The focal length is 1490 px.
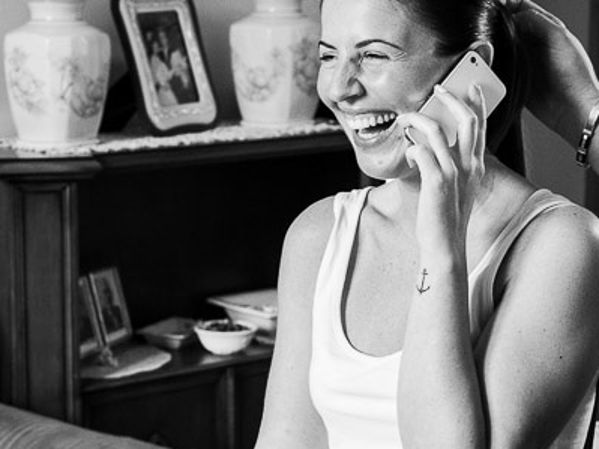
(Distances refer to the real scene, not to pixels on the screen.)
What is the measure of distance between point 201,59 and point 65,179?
591 mm

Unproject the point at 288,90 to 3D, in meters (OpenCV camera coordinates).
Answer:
(-0.02, -0.31, 3.44)

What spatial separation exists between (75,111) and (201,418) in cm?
77

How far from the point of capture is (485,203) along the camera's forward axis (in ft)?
5.87

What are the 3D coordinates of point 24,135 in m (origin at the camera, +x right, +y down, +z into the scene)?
(-0.58, -0.19, 3.13)

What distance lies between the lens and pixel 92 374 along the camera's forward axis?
125 inches

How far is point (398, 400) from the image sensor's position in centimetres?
162

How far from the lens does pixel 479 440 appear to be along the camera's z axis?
5.13 ft

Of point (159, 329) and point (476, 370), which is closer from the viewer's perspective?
point (476, 370)

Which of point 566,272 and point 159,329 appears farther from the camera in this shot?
point 159,329

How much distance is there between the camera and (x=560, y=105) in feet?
5.85

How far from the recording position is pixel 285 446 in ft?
6.12

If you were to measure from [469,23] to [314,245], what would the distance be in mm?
344

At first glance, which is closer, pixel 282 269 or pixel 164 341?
pixel 282 269

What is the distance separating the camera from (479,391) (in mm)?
1603

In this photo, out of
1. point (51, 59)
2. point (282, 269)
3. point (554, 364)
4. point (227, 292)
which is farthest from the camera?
point (227, 292)

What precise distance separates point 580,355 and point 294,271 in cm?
43

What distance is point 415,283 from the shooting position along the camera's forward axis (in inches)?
71.5

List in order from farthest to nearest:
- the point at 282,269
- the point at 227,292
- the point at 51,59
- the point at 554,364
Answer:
1. the point at 227,292
2. the point at 51,59
3. the point at 282,269
4. the point at 554,364

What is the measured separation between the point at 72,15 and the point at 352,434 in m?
1.60

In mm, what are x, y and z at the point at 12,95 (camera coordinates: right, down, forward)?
(-598, -269, 3107)

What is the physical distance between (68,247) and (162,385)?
429 millimetres

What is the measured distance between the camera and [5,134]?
3.34 m
